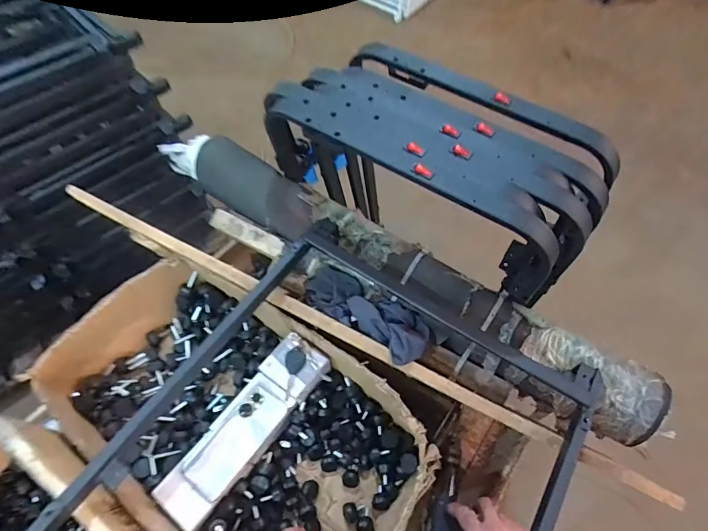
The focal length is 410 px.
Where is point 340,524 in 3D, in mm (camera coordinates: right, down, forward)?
(-19, 401, 642)

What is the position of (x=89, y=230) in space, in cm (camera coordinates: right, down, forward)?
(-80.1, -10.6, 130.7)

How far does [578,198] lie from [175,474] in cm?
70.9

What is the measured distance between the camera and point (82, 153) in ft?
3.73

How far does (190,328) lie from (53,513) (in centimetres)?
35.2

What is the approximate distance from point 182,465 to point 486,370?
0.48m

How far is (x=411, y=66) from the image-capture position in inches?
25.98

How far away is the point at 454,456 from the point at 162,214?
1.13 m

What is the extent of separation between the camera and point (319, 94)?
2.053ft

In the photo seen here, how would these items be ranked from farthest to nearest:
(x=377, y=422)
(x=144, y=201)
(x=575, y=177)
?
1. (x=144, y=201)
2. (x=377, y=422)
3. (x=575, y=177)

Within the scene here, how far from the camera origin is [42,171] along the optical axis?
1084 millimetres

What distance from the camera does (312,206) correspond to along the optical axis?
2.422ft

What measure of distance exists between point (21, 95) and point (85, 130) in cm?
14.5

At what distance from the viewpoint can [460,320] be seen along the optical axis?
613mm

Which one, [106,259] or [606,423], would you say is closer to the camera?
[606,423]

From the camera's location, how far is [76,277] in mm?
1356

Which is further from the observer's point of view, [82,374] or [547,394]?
[82,374]

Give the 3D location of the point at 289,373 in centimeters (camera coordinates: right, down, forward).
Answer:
(-10.1, 17.3, 66.8)

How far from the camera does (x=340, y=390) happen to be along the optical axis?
2.341 feet

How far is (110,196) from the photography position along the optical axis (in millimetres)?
1229

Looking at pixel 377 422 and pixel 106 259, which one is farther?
pixel 106 259

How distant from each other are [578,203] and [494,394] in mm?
306

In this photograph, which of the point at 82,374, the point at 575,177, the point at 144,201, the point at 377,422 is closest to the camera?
the point at 575,177
